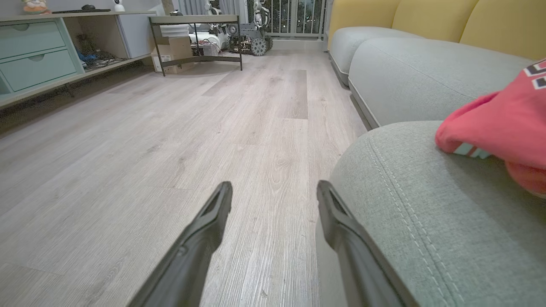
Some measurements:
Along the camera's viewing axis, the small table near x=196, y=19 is 176.3 cm out.
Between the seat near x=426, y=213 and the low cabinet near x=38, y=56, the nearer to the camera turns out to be the seat.
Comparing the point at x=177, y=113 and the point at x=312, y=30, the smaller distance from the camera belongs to the point at x=177, y=113.
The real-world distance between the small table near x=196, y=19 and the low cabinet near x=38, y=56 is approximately 108.9 cm.
